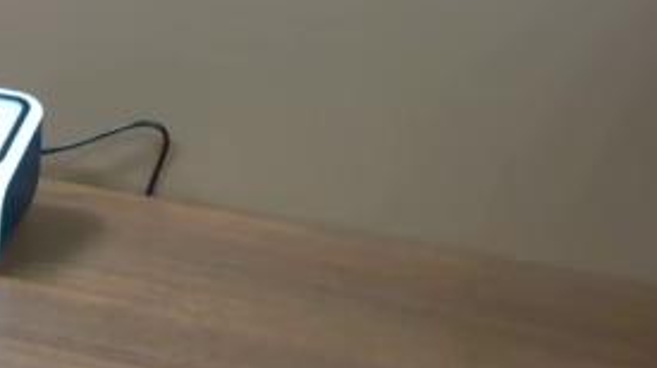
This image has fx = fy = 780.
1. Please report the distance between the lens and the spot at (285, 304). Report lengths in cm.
50.8 centimeters.
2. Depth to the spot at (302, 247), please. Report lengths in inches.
23.4 inches.
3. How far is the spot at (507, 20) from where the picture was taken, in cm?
58.0 centimeters.
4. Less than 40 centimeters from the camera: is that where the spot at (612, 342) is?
Nope.
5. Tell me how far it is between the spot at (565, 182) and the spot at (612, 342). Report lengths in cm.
13.1 centimeters.
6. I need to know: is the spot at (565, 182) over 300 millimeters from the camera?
Yep.
